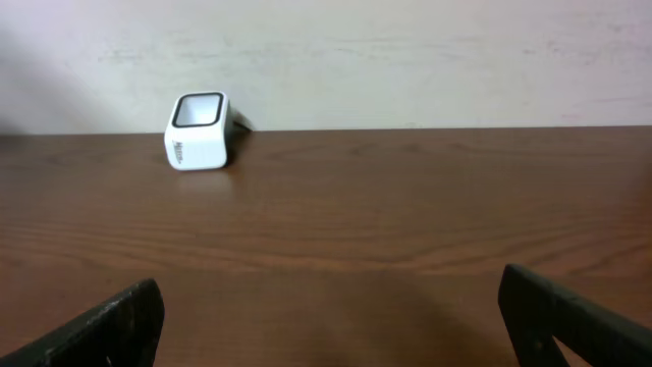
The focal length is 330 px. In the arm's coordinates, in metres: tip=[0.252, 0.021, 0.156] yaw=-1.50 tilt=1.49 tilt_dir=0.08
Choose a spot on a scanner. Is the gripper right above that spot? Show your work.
Scanner: pixel (199, 129)
Spot straight below the gripper: below the picture
Offset right in the picture ≈ -0.183 m
Offset up in the picture ≈ 0.378 m
Picture right, in the arm's axes = (cos(yaw), sin(yaw)) = (cos(-1.50), sin(-1.50)) = (0.071, -0.997)
Picture up, in the arm's axes = (-sin(yaw), cos(yaw)) = (0.997, 0.071)
Move = offset right × picture right + offset up × picture up = -0.183 × (0.071, -0.997) + 0.378 × (0.997, 0.071) = (0.364, 0.209) m
Goal = tip + move = (0.252, 0.021) + (0.364, 0.209) = (0.616, 0.230) m
Length of the move = √(0.364² + 0.209²) = 0.420 m
Lined up (within 0.02 m)? 0.420 ≥ 0.02, so no
